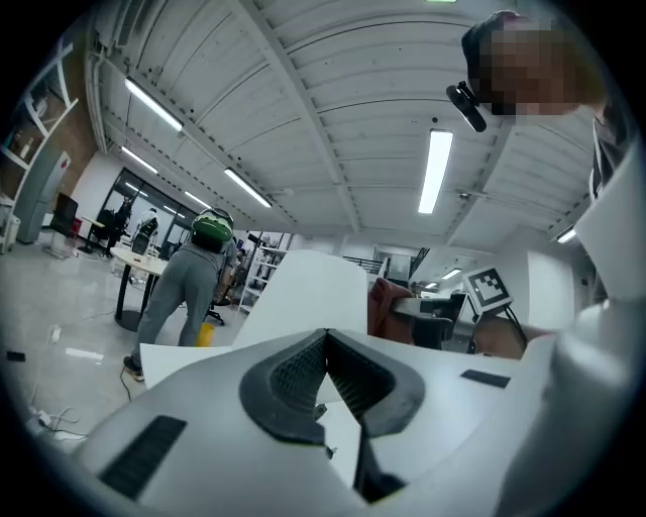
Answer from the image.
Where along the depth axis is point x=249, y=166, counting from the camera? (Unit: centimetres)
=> 251.5 cm
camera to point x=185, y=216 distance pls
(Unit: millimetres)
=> 4128 mm
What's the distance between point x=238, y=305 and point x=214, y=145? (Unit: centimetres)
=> 395.6 cm
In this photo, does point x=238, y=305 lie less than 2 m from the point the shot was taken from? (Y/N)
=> N
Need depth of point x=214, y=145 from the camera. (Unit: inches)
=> 80.0 in
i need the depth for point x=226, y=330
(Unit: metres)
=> 2.175 m
